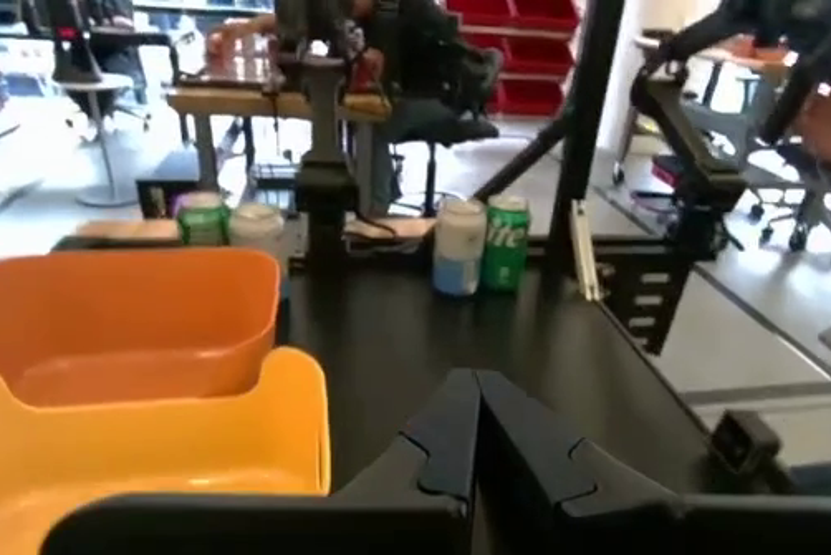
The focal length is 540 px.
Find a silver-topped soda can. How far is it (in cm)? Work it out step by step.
Pixel: (462, 214)
Opposite edges: (456, 295), (462, 201)
Apparent size = sqrt((462 - 456)**2 + (295 - 201)**2) = 94 px
Actual size ~ 12.7 cm
Depth = focal length * actual size / apparent size = 540 * 12.7 / 94 = 73.0 cm
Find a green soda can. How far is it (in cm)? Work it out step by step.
Pixel: (201, 216)
Opposite edges: (176, 218), (227, 218)
Apparent size = 227 - 176 = 51 px
Actual size ~ 5.8 cm
Depth = focal length * actual size / apparent size = 540 * 5.8 / 51 = 61.4 cm
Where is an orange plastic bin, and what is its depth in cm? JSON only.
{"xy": [101, 325], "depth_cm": 55.6}
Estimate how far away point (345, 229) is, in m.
0.84
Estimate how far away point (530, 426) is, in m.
0.08
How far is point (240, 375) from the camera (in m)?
0.42
